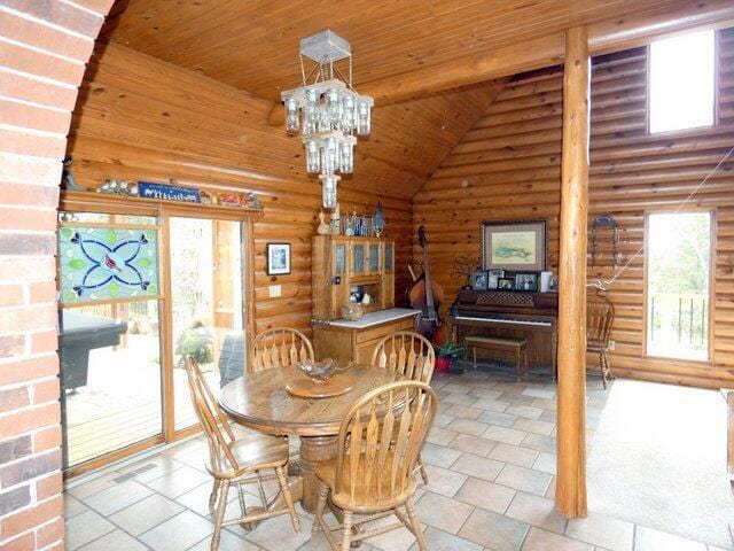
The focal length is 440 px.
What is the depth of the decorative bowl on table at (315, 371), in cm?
264.1
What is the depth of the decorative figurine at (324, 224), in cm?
477.0
